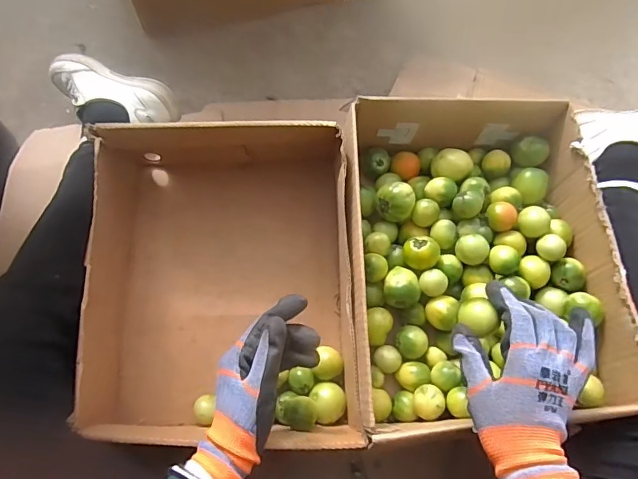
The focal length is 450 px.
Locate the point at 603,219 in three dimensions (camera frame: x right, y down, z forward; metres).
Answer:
(0.301, -0.021, 0.486)

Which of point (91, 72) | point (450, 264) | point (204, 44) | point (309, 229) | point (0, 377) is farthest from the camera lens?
point (204, 44)

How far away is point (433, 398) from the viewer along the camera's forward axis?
1.475ft

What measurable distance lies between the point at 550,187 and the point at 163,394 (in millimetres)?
533

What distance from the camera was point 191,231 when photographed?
586 millimetres

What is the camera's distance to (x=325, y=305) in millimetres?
551

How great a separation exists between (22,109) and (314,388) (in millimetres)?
672

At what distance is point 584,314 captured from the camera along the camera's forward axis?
390 mm

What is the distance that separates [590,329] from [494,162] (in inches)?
10.20

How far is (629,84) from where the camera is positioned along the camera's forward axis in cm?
81.2

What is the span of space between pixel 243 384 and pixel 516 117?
1.502ft

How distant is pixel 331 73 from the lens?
806 millimetres

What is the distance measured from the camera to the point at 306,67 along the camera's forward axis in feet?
2.61

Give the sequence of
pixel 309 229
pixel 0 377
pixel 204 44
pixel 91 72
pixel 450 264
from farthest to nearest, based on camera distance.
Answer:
pixel 204 44
pixel 91 72
pixel 309 229
pixel 450 264
pixel 0 377

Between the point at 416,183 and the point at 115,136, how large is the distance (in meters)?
0.36

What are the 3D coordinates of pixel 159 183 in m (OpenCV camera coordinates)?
(-0.208, -0.073, 0.586)

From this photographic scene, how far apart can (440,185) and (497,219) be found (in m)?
0.07

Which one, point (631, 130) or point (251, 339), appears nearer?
point (251, 339)

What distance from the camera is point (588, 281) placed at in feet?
1.65

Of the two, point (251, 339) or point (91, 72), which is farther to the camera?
point (91, 72)

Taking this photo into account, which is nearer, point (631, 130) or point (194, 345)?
point (194, 345)

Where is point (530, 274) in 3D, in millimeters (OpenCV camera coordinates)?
(235, 39, 509)

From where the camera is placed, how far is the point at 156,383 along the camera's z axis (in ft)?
1.69
